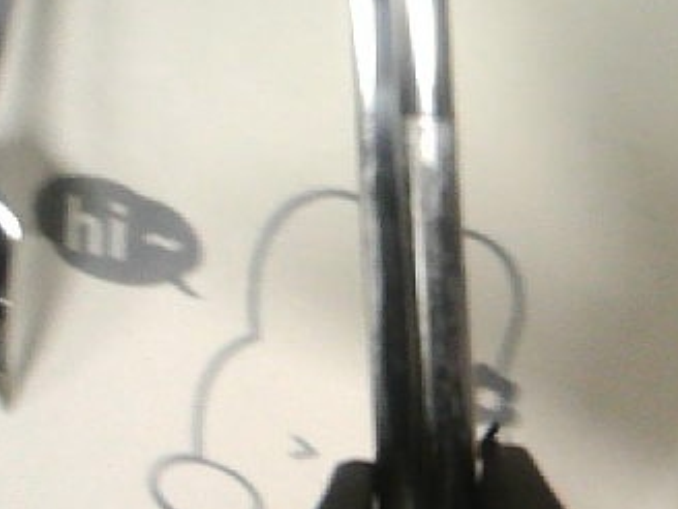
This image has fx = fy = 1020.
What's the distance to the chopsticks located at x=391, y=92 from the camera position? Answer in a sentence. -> The camera is 0.103 metres from the chopsticks located at x=391, y=92.
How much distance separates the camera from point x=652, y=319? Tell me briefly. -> Maybe 0.166 metres.
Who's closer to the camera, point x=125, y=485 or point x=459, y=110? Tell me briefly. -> Point x=459, y=110.
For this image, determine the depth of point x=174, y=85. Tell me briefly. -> 0.179 metres, roughly.
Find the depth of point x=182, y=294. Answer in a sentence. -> Its depth is about 0.187 metres.
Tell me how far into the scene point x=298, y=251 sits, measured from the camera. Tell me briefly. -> Close to 0.180 metres.
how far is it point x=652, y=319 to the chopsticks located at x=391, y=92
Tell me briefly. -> Close to 0.083 metres.
